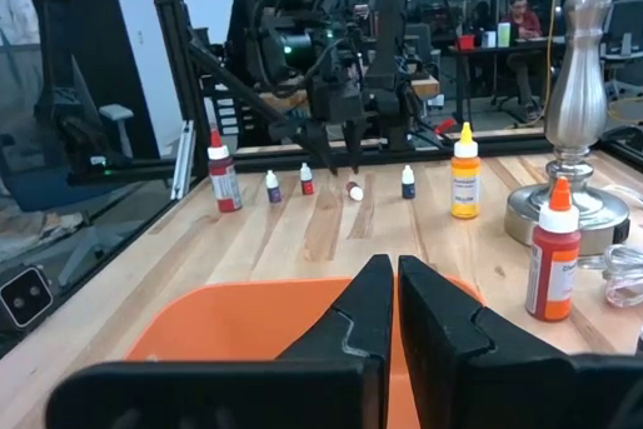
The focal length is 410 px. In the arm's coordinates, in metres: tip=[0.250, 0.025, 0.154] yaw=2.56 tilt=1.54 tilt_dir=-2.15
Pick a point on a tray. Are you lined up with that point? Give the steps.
Tray: at (245, 317)
Spot straight below the gripper: below the picture
Error right in the picture ≈ -0.105 m
Error up in the picture ≈ 0.138 m
Picture right, in the arm's axes = (cos(yaw), sin(yaw)) = (cos(2.56), sin(2.56)) = (-0.836, 0.549)
Picture up, in the arm's axes = (-sin(yaw), cos(yaw)) = (-0.549, -0.836)
Move = error right × picture right + error up × picture up = -0.105 × (-0.836, 0.549) + 0.138 × (-0.549, -0.836) = (0.012, -0.173) m
Target = tip + move = (0.250, 0.025) + (0.012, -0.173) = (0.262, -0.148) m
Distance to move = √(0.012² + (-0.173)²) = 0.173 m
Lined up (within 0.02 m)? 0.173 ≥ 0.02, so no
